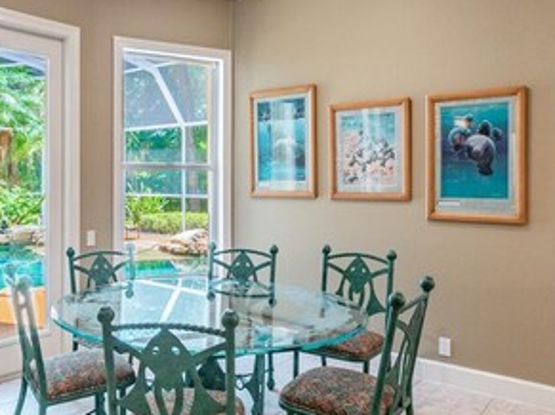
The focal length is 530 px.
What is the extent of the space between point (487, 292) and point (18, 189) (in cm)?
315

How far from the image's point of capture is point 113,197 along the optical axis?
3945mm

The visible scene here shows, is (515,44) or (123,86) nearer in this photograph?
(515,44)

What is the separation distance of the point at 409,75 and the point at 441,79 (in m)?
0.23

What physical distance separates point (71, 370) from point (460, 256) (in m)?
2.48

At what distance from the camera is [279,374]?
378 centimetres

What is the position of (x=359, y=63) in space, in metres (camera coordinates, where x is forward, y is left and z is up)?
(3.94, -0.58, 1.07)

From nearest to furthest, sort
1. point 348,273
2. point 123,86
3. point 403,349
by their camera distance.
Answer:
point 403,349, point 348,273, point 123,86

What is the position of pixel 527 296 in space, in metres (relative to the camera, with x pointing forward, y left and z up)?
(3.41, -1.47, -0.52)

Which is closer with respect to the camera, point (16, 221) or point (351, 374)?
point (351, 374)

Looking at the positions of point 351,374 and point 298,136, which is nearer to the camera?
point 351,374

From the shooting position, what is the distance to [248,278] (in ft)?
11.5

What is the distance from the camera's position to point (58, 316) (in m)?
2.40

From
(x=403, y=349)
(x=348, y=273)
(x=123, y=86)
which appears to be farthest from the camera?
(x=123, y=86)

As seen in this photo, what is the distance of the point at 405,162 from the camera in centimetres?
376

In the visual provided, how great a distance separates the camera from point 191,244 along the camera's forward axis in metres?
4.53

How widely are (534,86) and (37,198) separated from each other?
10.8ft

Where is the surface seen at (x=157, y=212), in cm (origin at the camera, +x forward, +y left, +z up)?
(432, 102, -3)

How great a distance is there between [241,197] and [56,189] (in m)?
1.59

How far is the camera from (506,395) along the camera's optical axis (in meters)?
3.50

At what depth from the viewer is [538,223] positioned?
11.0ft

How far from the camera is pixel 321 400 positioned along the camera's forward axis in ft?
7.38

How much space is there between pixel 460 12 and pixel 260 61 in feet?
5.26
